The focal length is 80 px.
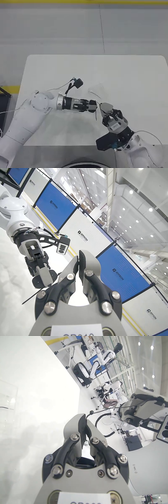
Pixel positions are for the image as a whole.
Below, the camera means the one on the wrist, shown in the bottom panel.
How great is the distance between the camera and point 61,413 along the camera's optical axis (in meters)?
0.339

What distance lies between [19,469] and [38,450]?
0.186 ft

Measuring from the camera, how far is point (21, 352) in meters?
0.255

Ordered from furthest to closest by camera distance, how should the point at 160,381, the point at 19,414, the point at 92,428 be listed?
the point at 160,381, the point at 19,414, the point at 92,428

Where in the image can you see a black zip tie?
(91, 412)

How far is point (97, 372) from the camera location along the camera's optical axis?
3963mm

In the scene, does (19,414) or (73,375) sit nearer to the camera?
(19,414)

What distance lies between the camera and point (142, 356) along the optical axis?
12.745ft

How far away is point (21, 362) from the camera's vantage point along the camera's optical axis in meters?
0.245

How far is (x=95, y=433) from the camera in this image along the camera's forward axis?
0.101 meters

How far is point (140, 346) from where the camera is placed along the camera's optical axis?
3.608 metres

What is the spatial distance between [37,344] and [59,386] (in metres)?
0.231

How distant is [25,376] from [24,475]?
0.285m

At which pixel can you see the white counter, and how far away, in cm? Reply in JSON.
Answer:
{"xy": [29, 375], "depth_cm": 25.9}

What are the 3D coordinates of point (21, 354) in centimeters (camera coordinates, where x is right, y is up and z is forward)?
(-22.5, 23.2, 25.1)

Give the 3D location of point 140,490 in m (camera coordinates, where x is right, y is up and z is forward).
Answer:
(0.247, -0.315, 0.299)

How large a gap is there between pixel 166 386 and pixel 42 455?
567.5 centimetres

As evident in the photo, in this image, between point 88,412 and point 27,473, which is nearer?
point 27,473

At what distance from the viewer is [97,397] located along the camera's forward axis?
3.417 m
